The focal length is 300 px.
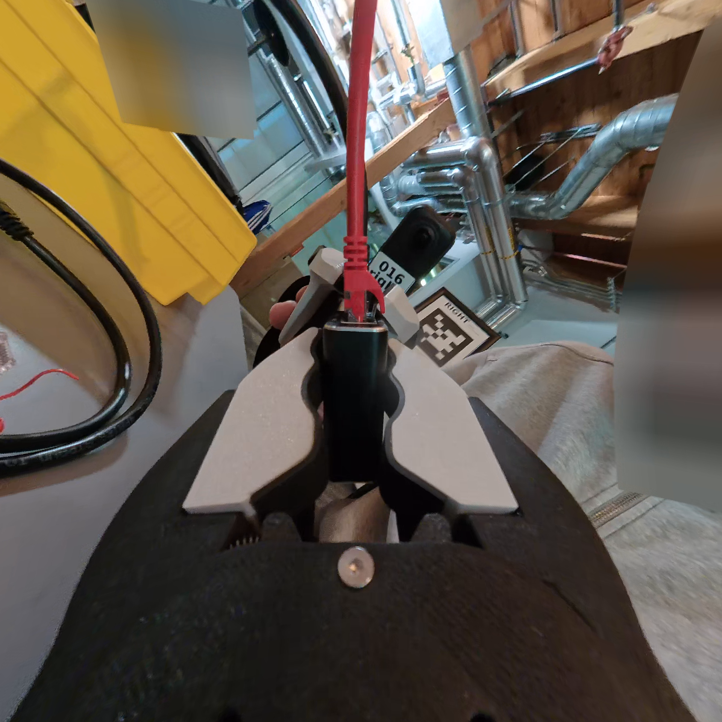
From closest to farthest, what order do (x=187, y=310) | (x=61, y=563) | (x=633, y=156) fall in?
(x=61, y=563) → (x=187, y=310) → (x=633, y=156)

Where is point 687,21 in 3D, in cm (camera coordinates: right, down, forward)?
(156.8, -162.5, 145.2)

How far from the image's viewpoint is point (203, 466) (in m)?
0.07

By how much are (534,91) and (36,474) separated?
3.78 meters

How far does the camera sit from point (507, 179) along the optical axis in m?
2.89

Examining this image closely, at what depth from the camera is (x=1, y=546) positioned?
81 mm

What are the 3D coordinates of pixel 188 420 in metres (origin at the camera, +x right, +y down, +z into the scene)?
(-0.107, 0.037, 0.189)

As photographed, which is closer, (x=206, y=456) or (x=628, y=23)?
(x=206, y=456)

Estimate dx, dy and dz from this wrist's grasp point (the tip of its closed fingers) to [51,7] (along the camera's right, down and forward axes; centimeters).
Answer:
(-17.4, -19.1, 2.8)

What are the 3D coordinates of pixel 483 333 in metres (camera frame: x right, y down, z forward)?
(0.374, -0.084, 0.925)

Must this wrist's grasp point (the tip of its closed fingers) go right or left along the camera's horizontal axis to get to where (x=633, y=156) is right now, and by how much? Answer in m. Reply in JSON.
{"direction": "right", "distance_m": 2.070}

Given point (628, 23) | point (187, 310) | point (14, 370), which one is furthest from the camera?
point (628, 23)

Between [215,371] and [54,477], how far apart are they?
0.554 ft

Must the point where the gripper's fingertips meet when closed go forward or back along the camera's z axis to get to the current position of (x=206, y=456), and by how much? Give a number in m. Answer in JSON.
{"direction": "back", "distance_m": 0.071}

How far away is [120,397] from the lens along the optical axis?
0.468 ft

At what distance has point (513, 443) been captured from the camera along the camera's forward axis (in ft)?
0.25

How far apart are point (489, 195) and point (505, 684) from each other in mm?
2906

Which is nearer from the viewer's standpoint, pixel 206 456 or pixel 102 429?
pixel 206 456

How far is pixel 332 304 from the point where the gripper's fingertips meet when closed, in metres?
0.03

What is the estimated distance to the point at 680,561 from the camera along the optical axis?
0.20 metres

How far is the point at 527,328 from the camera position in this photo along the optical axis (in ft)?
9.97

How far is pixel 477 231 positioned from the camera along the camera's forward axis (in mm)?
2790

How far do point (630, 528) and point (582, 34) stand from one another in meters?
3.09

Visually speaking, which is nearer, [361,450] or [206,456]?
[206,456]

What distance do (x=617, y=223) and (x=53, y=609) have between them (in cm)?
322.7

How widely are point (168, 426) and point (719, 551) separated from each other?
0.35m

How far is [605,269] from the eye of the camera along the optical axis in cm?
284.1
